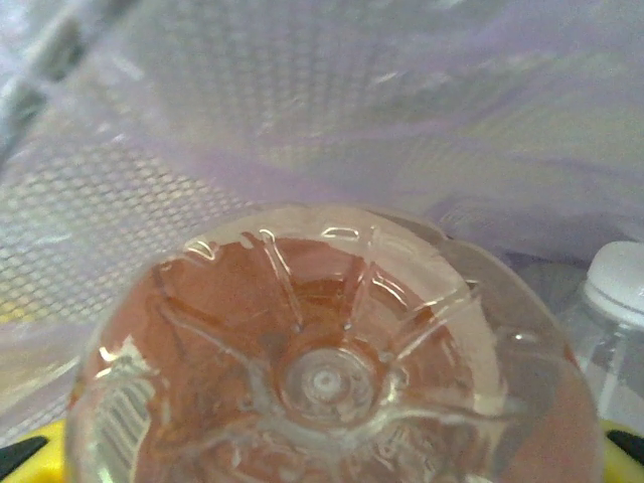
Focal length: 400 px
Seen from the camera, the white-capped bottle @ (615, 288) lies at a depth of 24.1 cm.
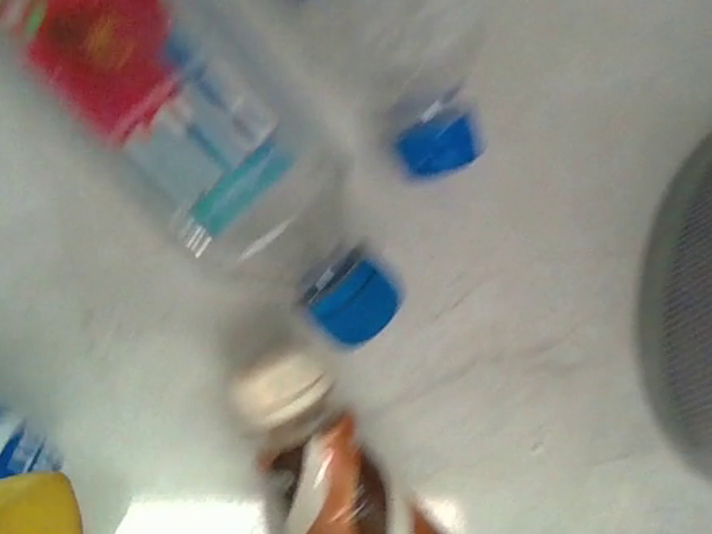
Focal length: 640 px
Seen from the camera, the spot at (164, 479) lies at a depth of 22.8 cm.
